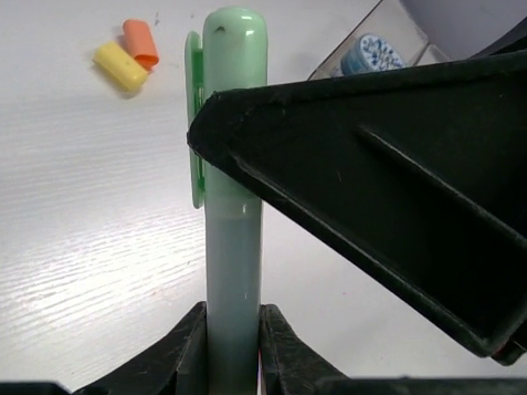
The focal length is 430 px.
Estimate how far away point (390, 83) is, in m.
0.087
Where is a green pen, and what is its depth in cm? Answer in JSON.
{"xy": [233, 212], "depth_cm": 9.9}
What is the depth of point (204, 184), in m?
0.101
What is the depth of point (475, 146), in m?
0.088
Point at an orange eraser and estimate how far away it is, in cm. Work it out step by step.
Pixel: (140, 42)
Edges: (131, 19), (147, 70)
Span in pixels = √((147 − 131)² + (70 − 19)²) = 53 px
Actual span ≈ 4.6 cm
Depth = focal length × actual span ÷ span in pixels = 430 × 4.6 ÷ 53 = 37.3 cm
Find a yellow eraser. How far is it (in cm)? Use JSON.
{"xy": [119, 68], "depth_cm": 34.6}
